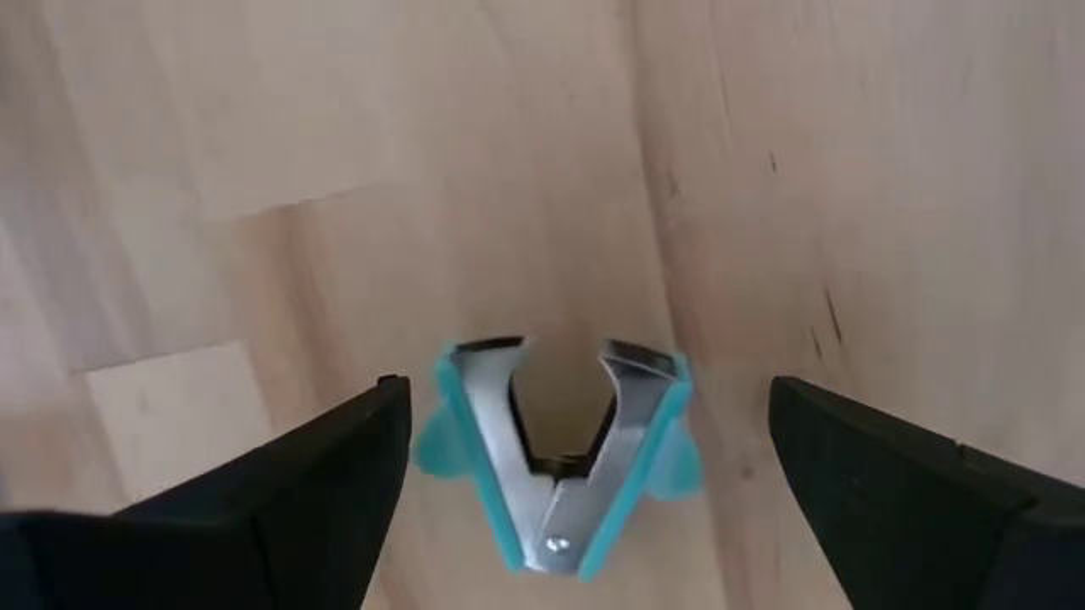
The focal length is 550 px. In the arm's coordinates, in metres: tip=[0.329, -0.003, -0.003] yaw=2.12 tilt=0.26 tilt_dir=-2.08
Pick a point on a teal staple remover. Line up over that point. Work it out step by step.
Teal staple remover: pixel (551, 461)
Going straight down, the gripper lands at: (597, 406)
Offset right in the picture ≈ -0.008 m
Offset up in the picture ≈ -0.010 m
Picture right, in the arm's axes = (cos(yaw), sin(yaw)) = (cos(2.12), sin(2.12)) = (-0.522, 0.853)
Picture up, in the arm's axes = (-sin(yaw), cos(yaw)) = (-0.853, -0.522)
Move = offset right × picture right + offset up × picture up = -0.008 × (-0.522, 0.853) + (-0.010) × (-0.853, -0.522) = (0.013, -0.002) m
Goal = tip + move = (0.329, -0.003) + (0.013, -0.002) = (0.342, -0.005) m
Distance to move = √(0.013² + (-0.002)²) = 0.013 m
Lined up before moving (within 0.02 m)? 0.013 < 0.02, so yes
